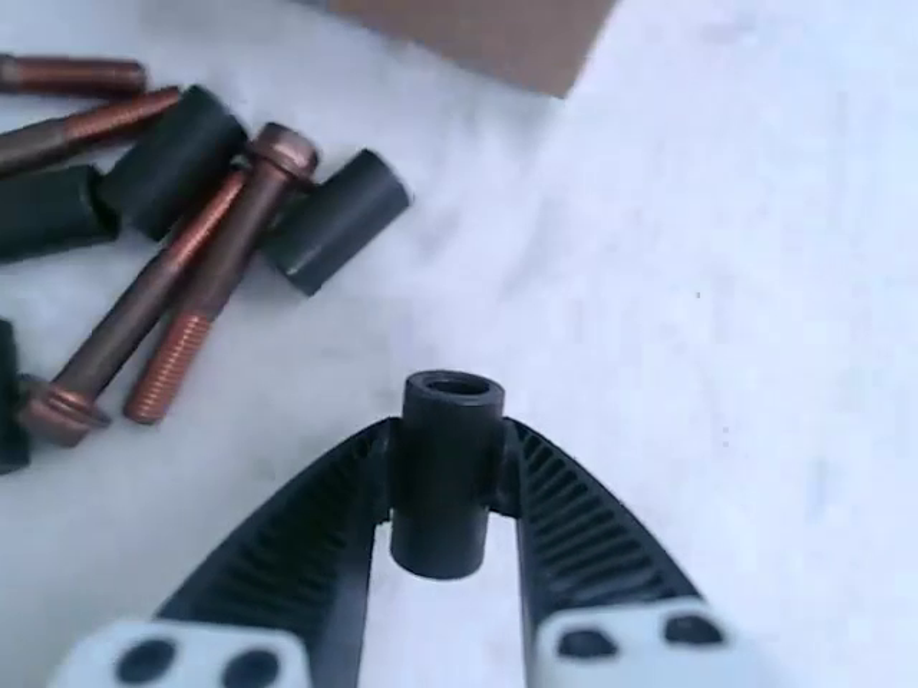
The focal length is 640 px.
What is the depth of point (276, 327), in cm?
16.2
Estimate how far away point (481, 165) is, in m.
0.17
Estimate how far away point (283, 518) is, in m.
0.10
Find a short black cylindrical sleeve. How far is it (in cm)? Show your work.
Pixel: (448, 475)
Edges: (429, 578), (462, 372)
Span in the image = √((462 − 429)² + (578 − 372)²) = 209 px
Actual span ≈ 4.0 cm
Distance from the camera = focal length × actual span / span in the image = 640 × 4.0 / 209 = 12.2 cm
